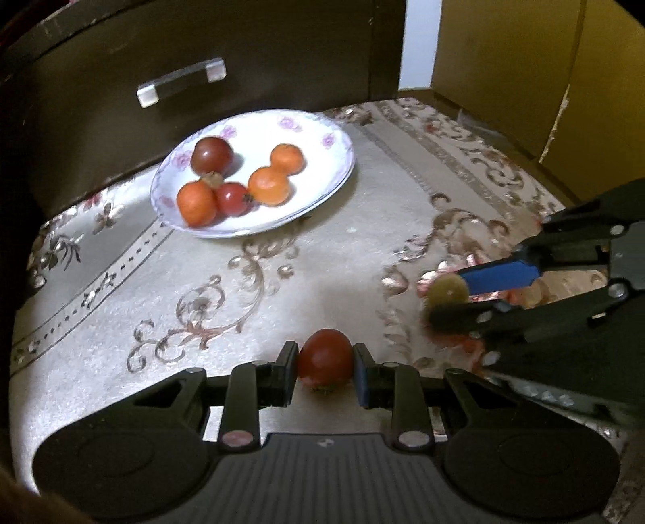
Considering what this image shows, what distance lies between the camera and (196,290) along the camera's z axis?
204 mm

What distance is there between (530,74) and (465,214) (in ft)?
1.988

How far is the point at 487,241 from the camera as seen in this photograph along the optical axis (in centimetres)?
21.7

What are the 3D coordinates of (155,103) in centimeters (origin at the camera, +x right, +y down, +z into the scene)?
(-17.4, -18.1, 23.3)

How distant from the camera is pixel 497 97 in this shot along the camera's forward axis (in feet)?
1.912

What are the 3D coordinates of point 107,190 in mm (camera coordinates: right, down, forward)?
(-248, -102, 266)

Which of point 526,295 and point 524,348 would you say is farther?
point 526,295

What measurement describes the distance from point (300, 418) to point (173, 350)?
0.309 ft

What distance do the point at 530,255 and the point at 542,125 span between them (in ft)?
2.174

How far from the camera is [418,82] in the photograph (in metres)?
0.755

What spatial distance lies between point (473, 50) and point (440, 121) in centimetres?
54.6

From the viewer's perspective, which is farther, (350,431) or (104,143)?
(104,143)

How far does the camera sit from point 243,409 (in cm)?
7.5

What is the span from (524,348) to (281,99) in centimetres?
33.5

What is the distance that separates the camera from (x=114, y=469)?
3.9 centimetres

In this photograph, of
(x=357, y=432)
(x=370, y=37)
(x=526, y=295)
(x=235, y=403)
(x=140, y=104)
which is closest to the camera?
(x=235, y=403)

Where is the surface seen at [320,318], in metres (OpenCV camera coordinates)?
(-0.003, 0.025, 0.190)

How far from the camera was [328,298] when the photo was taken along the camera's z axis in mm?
198

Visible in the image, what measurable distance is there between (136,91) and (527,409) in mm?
360

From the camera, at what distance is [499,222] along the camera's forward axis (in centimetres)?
22.7

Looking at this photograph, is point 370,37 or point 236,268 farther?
point 370,37

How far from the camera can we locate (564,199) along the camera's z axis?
529mm

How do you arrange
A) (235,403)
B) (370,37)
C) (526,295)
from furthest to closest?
(370,37) → (526,295) → (235,403)
